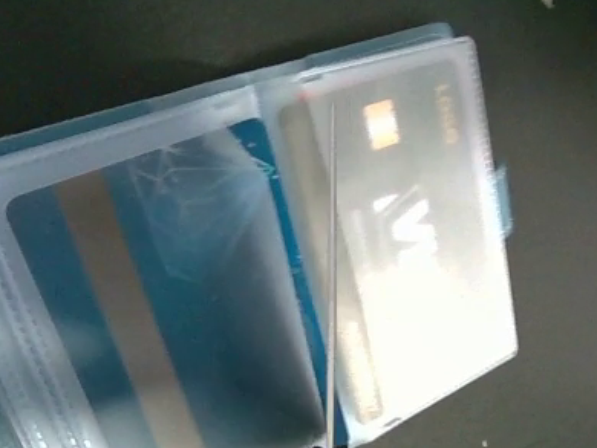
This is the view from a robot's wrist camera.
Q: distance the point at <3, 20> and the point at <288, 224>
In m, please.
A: 0.066 m
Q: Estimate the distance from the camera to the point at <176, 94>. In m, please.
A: 0.130 m
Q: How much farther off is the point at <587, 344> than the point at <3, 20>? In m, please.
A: 0.147 m
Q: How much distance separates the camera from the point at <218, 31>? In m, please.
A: 0.137 m
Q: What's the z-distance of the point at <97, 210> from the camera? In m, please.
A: 0.111 m
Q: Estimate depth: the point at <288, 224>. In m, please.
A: 0.137 m
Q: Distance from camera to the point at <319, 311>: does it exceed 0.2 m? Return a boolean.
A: false
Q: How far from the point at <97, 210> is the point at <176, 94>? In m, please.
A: 0.033 m
